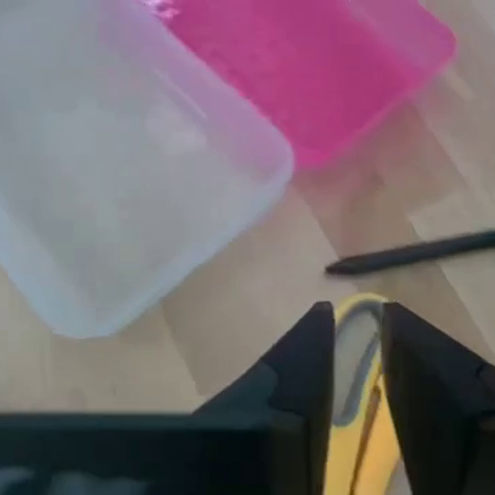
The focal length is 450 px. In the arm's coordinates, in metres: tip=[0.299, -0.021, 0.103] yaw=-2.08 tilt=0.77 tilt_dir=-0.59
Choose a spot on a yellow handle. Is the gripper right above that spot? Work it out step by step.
Yellow handle: pixel (356, 371)
Where the gripper would land: (317, 380)
Gap right in the image ≈ 0.020 m
Gap up in the image ≈ 0.004 m
Image right, in the arm's axes = (cos(yaw), sin(yaw)) = (cos(-2.08), sin(-2.08)) = (-0.487, -0.873)
Image up, in the arm's axes = (-sin(yaw), cos(yaw)) = (0.873, -0.487)
Move = gap right × image right + gap up × image up = 0.020 × (-0.487, -0.873) + 0.004 × (0.873, -0.487) = (-0.006, -0.019) m
Goal = tip + move = (0.299, -0.021) + (-0.006, -0.019) = (0.293, -0.040) m
Length of the move = √((-0.006)² + (-0.019)²) = 0.01992 m
Lined up (within 0.02 m)? 0.01992 < 0.02, so yes
